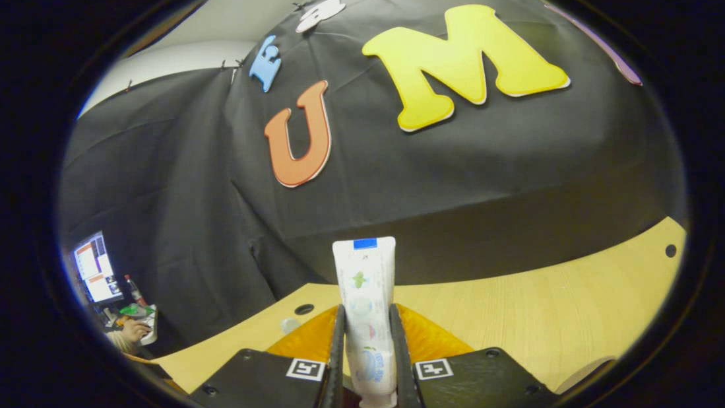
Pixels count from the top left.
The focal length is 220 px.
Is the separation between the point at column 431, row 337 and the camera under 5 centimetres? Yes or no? No.
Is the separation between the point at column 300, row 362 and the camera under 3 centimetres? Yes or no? No.
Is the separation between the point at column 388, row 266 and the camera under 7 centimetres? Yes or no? No.
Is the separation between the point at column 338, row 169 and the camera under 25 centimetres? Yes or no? No.
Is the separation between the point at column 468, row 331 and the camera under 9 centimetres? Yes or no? No.
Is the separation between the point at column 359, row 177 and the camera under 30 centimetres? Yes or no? No.
